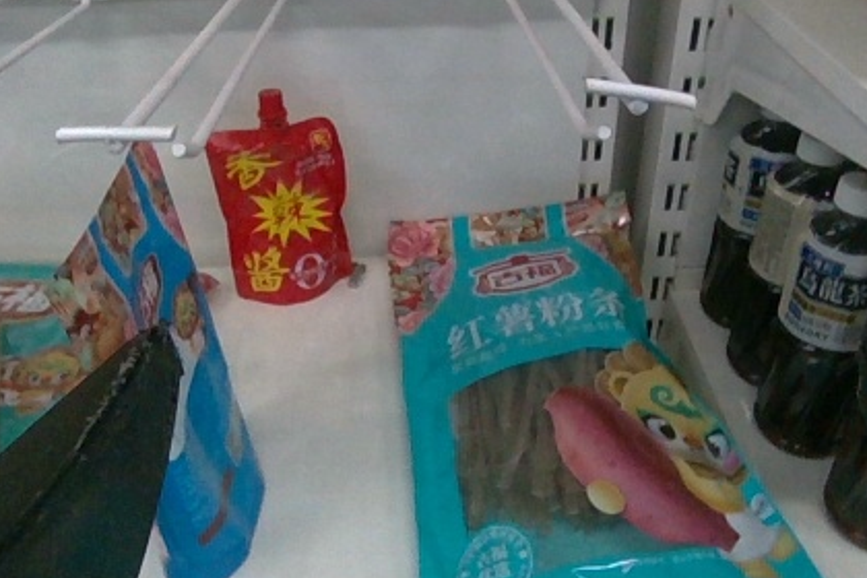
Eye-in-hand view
To be level with the teal snack bag at (x=593, y=515), the gripper must still advance 204 millimetres.
In this camera frame, the fingers aim at the teal snack bag at (x=593, y=515) once they move down.
The side offset from the fingertips to the teal snack bag at (x=593, y=515) works out to 73 millimetres right.
